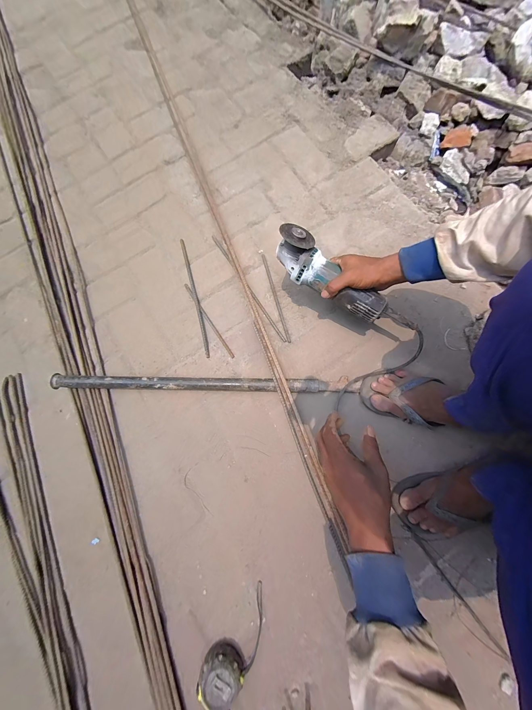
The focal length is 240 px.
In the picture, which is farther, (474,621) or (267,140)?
(267,140)

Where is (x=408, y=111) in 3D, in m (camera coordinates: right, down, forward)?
(0.449, -0.767, 0.769)

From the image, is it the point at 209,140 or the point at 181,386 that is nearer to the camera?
the point at 181,386

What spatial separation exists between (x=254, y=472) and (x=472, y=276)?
0.517 metres

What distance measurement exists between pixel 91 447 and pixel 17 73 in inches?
48.26

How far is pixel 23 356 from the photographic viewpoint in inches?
23.19

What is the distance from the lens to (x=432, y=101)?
718mm

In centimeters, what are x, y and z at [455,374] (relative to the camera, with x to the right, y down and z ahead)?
(41.6, 4.4, 53.6)

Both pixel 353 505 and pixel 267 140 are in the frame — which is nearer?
pixel 353 505

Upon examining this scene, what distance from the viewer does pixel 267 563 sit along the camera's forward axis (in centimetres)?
48.1

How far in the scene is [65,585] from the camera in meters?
0.477

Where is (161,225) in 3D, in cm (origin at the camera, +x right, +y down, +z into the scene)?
(-28.6, -35.2, 66.6)

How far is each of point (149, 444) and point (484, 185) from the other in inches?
45.88

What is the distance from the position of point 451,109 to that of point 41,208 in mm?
1209

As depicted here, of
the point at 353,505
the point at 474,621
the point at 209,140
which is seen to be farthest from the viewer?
the point at 209,140

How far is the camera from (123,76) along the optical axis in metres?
0.776

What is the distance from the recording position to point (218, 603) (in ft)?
1.557

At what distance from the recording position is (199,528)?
50.1 centimetres

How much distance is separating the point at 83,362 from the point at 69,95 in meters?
0.880

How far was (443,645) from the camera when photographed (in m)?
0.447

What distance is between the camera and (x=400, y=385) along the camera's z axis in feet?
1.659

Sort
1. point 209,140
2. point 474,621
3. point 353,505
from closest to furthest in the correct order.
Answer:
point 353,505
point 474,621
point 209,140

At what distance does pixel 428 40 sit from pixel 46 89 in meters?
1.219
